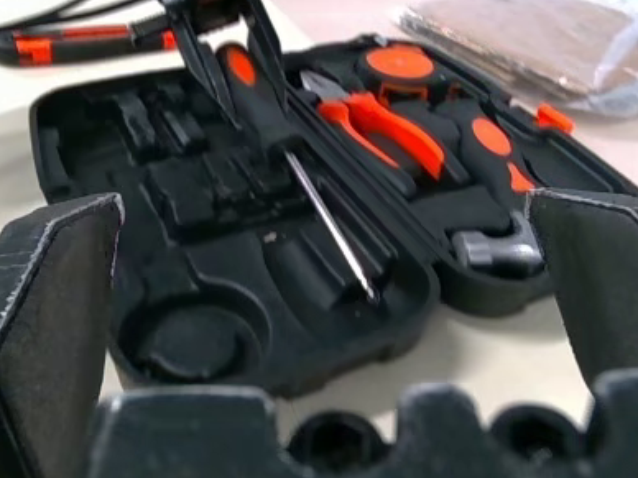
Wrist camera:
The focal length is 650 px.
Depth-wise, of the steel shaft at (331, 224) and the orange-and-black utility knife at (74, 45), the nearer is the steel shaft.
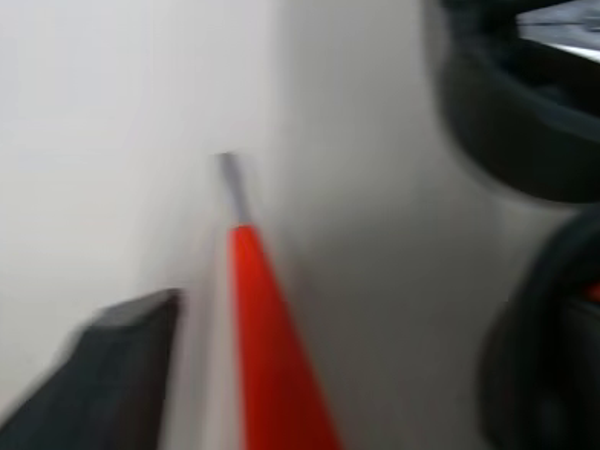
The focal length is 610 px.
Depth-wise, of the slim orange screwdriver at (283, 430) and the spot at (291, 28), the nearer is the slim orange screwdriver at (283, 430).
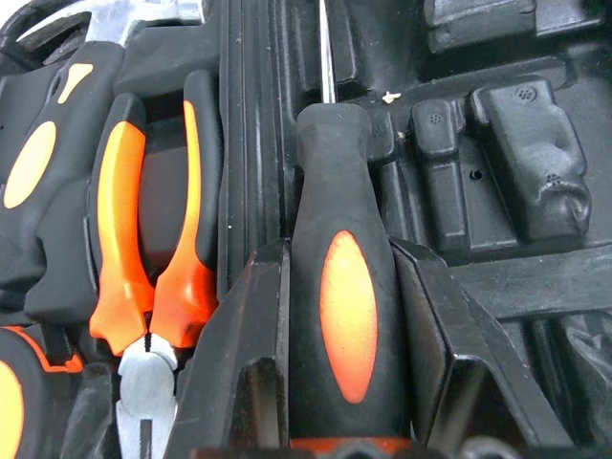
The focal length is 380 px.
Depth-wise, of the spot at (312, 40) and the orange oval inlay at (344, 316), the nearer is the orange oval inlay at (344, 316).
